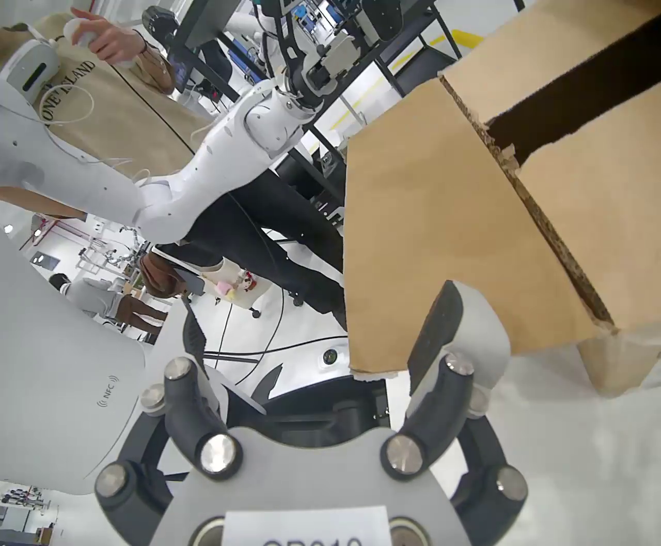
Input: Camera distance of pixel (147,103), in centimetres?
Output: 60.8 centimetres
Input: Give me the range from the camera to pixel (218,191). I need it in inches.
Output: 20.9 inches
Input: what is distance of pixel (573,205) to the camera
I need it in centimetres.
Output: 11.7 centimetres
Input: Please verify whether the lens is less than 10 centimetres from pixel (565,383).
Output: No
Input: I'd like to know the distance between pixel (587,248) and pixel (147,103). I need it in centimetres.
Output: 87.1 centimetres
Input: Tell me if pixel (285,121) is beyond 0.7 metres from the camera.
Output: No
